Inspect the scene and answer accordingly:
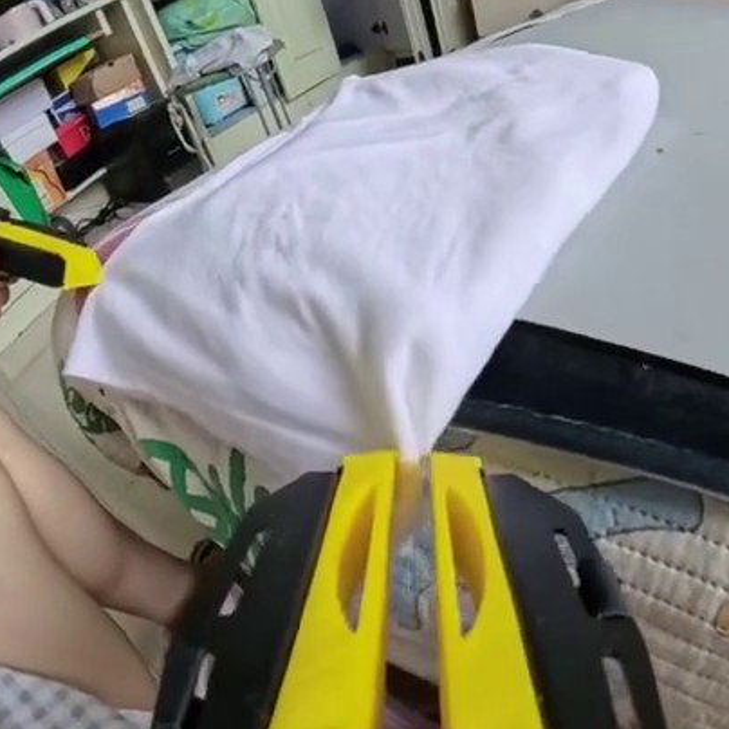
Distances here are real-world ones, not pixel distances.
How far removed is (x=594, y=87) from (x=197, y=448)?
0.399 m

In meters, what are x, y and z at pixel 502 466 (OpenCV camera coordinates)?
(0.055, 0.040, 0.194)

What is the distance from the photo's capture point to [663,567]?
159 millimetres

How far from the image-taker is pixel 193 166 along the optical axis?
7.262 ft

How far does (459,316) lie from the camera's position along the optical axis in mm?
203

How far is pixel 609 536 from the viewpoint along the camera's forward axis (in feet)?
0.568

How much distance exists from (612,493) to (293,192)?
24.1 cm

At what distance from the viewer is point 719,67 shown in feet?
1.522

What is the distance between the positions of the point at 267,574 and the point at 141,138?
246.2cm

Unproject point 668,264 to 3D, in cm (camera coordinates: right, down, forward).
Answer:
(14.3, -5.3, 21.6)

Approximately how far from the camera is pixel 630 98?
13.35 inches

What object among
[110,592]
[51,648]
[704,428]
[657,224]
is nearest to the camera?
[704,428]

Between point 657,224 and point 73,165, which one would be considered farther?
point 73,165

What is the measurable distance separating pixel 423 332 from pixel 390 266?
0.046 meters

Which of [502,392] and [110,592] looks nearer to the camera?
[502,392]

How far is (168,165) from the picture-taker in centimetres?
215.4

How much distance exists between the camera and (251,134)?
2461 mm

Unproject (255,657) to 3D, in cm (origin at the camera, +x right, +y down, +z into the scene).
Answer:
(-1.7, 4.3, 6.6)

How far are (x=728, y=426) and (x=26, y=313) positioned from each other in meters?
2.416

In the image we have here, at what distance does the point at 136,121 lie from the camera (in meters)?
2.012

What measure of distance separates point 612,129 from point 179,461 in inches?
15.06

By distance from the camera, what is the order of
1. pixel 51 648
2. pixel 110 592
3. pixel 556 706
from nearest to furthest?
pixel 556 706 < pixel 51 648 < pixel 110 592

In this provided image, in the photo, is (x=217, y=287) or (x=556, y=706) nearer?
(x=556, y=706)
